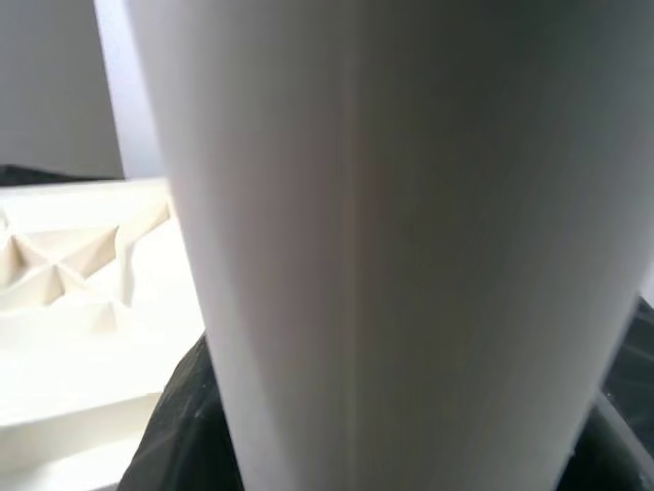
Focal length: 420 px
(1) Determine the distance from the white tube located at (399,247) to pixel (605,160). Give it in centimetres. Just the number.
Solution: 2.5
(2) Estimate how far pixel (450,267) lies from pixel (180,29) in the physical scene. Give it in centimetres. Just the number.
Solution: 3.9
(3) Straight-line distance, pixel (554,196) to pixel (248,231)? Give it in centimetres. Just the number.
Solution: 3.5
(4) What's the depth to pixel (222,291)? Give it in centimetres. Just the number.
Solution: 5.7
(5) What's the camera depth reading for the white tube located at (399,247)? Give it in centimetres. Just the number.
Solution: 4.5
